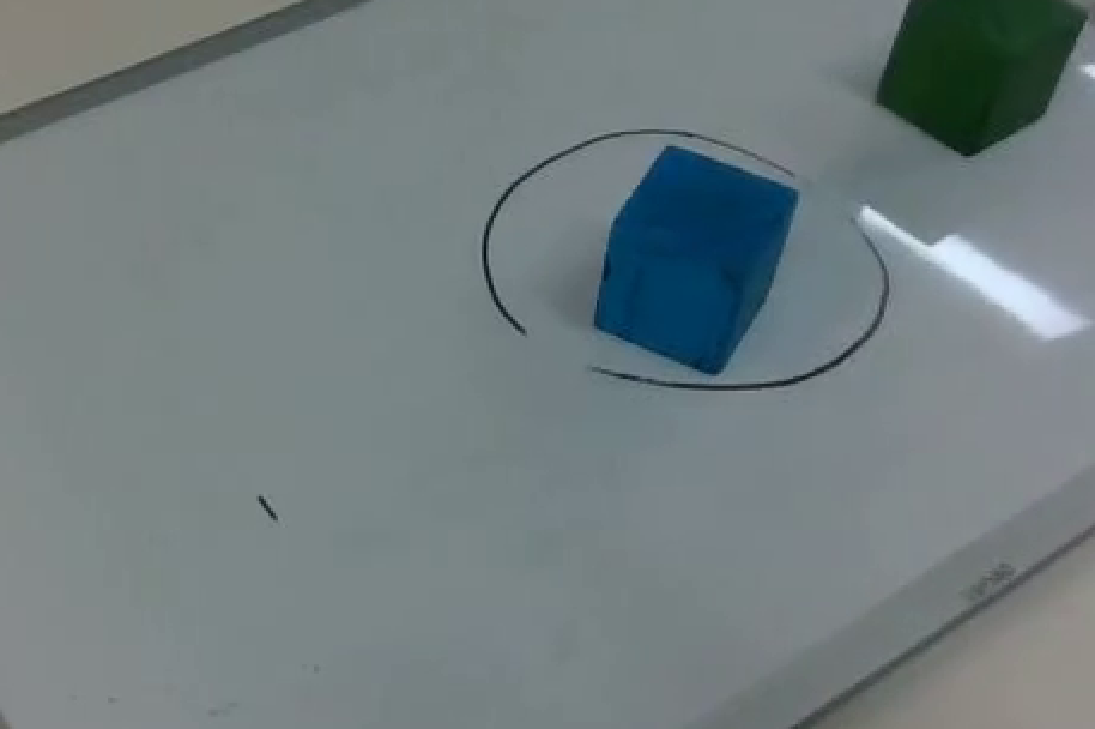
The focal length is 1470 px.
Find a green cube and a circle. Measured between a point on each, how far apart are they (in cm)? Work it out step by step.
Green cube: pixel (985, 39), depth: about 56.3 cm
Circle: pixel (549, 224), depth: about 57.2 cm
Offset across the image: about 17.7 cm
Depth offset = 57.2 - 56.3 = 0.9 cm
Distance = sqrt(offset across the image^2 + depth offset^2) = sqrt(17.7^2 + 0.9^2) = 17.7 cm
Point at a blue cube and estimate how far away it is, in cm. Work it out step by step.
Position in the image: (698, 238)
Edges: (656, 352), (726, 163)
Apparent span = sqrt((726 - 656)^2 + (352 - 163)^2) = 202 px
True span: about 6.8 cm
Distance from the camera = focal length * true span / apparent span = 1470 * 6.8 / 202 = 49.5 cm
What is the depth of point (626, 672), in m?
0.44
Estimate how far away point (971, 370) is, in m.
0.52
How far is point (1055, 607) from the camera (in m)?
0.46
